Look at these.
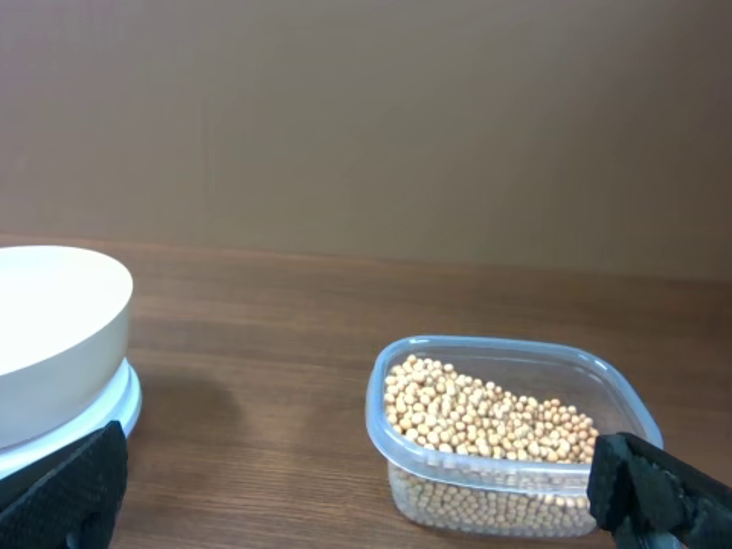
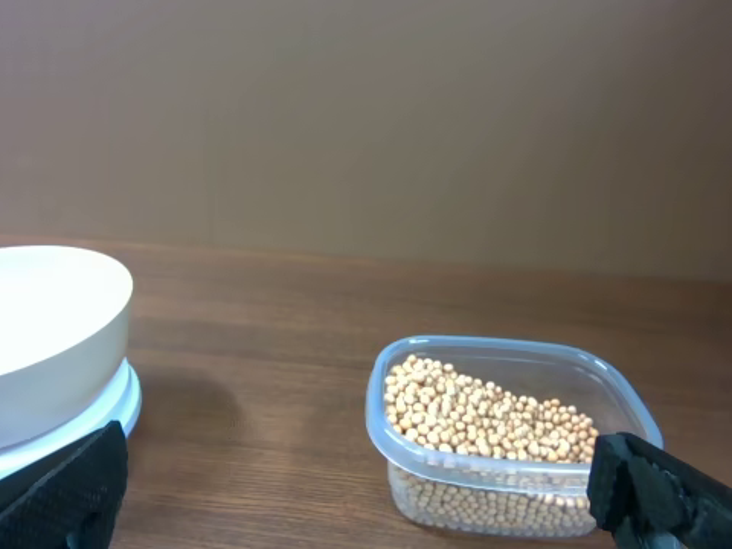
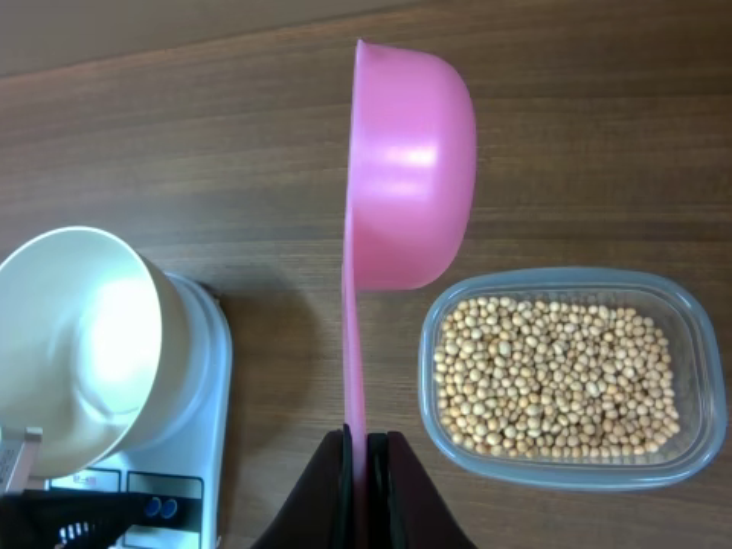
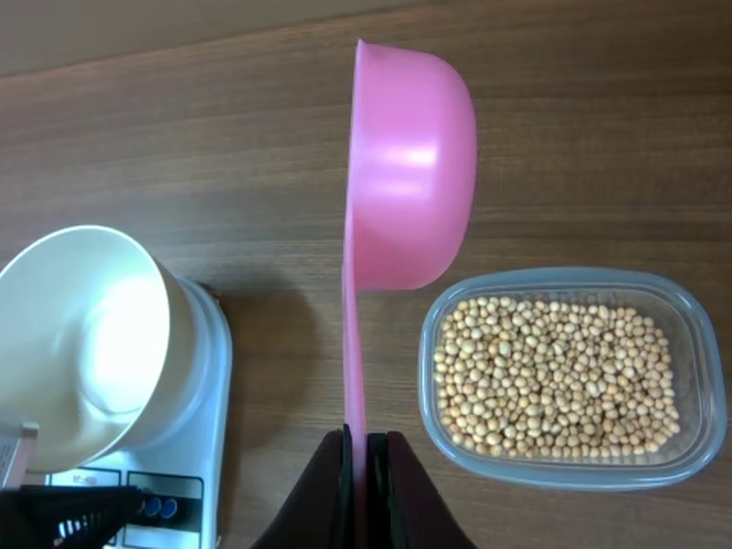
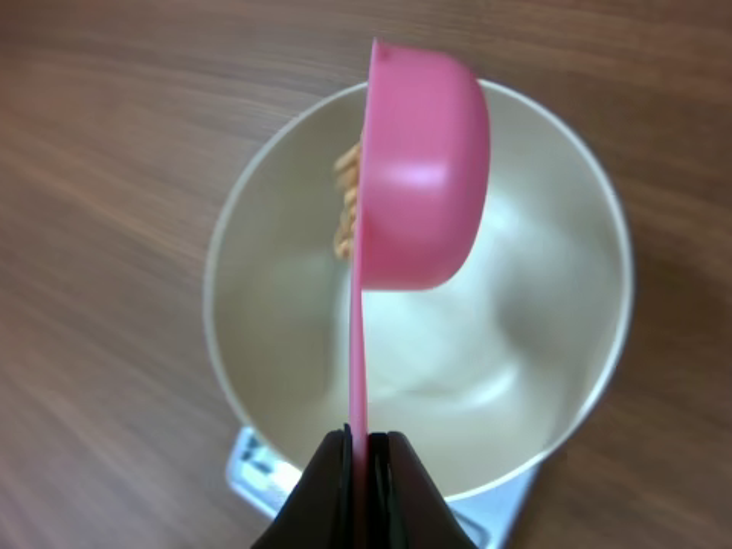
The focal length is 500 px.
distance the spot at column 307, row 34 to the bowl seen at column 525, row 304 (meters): 0.260
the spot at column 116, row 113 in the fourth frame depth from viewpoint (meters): 0.522
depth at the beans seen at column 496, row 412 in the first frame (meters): 0.312
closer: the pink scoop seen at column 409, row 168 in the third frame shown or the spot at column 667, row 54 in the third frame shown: pink scoop seen at column 409, row 168 in the third frame shown
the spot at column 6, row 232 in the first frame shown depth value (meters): 0.649
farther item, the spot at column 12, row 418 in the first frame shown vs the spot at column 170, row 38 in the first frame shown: spot at column 170, row 38 in the first frame shown
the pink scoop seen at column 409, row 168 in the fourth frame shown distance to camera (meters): 0.113
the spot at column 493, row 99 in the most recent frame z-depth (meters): 0.191
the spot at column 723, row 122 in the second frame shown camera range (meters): 0.544
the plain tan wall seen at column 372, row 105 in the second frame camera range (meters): 0.556
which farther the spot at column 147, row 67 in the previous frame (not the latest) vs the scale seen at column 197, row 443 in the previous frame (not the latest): spot at column 147, row 67 in the previous frame (not the latest)
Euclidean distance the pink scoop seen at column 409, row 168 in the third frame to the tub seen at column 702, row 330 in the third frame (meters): 0.233
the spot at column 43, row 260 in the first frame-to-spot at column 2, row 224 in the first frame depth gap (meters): 0.283
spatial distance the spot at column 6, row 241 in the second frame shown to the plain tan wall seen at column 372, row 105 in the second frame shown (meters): 0.494
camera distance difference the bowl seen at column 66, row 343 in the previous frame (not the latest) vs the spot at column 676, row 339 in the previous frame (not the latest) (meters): 0.110
